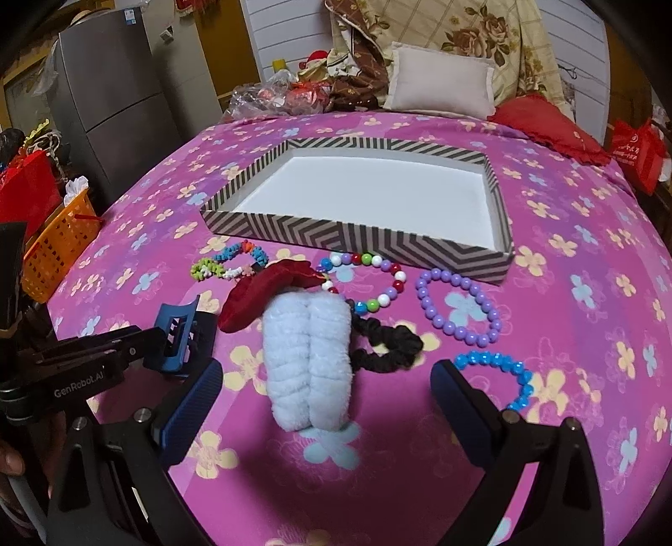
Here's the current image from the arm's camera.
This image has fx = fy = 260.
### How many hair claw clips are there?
Just one

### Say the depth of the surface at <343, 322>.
Around 13.7 centimetres.

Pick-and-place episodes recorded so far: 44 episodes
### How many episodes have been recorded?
So far, 44 episodes have been recorded.

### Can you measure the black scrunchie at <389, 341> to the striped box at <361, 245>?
Around 9.2 centimetres.

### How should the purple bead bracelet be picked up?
Grip it gently by a few beads and lift slowly so the string isn't overstretched.

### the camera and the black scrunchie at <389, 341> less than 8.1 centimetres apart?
No.

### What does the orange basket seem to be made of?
Plastic

